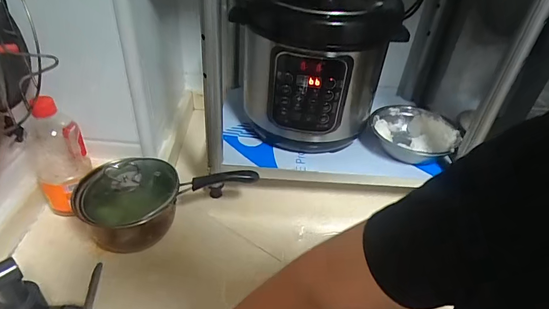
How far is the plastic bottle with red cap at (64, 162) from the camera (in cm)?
60.1
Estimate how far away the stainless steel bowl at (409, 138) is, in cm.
76.9
